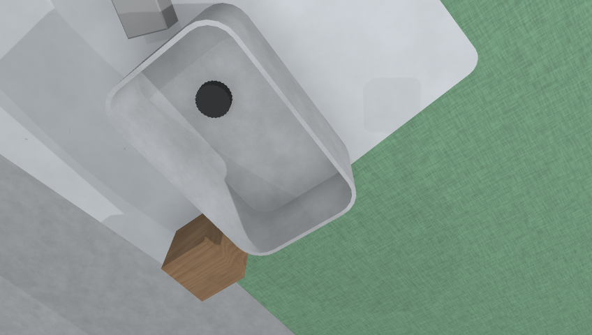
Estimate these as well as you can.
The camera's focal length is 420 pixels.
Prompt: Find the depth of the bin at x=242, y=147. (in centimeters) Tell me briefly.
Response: It's 43.4 cm away.

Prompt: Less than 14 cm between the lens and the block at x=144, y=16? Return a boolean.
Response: False

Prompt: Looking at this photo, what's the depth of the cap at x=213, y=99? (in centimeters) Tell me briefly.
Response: I'd estimate 39.4 cm.

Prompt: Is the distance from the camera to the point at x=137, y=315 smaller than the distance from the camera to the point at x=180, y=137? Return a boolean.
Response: False

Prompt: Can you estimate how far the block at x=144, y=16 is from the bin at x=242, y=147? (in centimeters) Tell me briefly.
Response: Looks like 15.5 cm.

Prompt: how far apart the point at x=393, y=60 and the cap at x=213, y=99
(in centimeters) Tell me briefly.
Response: Roughly 17.1 cm in a straight line.

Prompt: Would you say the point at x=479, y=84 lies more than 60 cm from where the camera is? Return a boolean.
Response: False

